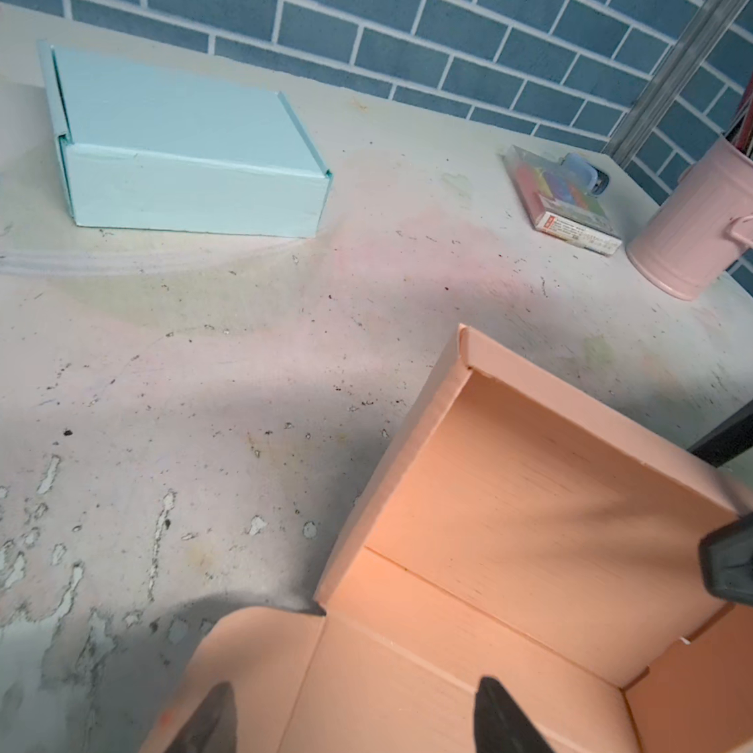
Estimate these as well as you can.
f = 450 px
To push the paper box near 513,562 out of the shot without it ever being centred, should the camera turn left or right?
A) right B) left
B
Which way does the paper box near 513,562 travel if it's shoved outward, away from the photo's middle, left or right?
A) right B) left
A
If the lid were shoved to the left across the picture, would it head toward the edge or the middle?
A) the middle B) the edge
B
